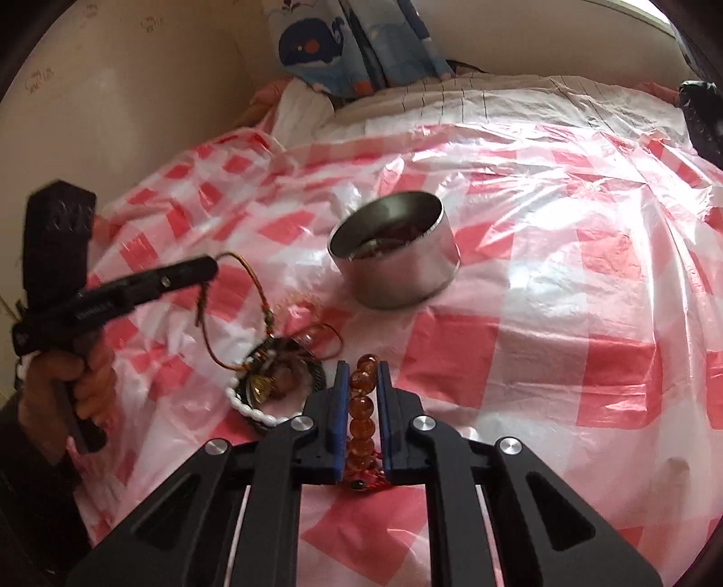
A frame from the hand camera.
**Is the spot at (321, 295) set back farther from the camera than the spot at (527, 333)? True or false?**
true

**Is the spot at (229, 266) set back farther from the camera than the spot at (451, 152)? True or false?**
false

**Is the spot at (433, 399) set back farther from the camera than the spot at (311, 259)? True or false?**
false

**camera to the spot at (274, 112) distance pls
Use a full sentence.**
The camera's distance to the spot at (274, 112) comes out to 0.599 metres.

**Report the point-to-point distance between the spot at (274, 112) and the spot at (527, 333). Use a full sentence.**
The vector from the spot at (274, 112) to the spot at (527, 333) has a length of 0.782 metres.

